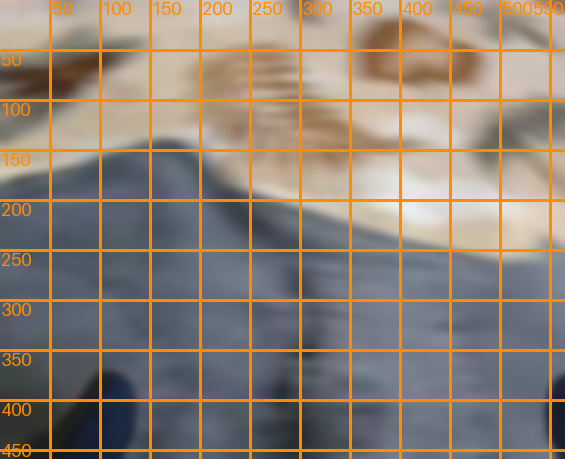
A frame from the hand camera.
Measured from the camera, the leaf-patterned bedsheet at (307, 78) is 37 cm away.
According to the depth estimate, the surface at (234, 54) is 37 cm from the camera.
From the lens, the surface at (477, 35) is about 48 cm away.
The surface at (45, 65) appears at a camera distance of 33 cm.
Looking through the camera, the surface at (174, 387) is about 20 cm away.
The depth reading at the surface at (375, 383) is 22 cm.
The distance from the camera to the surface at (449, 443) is 20 cm.
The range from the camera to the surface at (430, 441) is 20 cm.
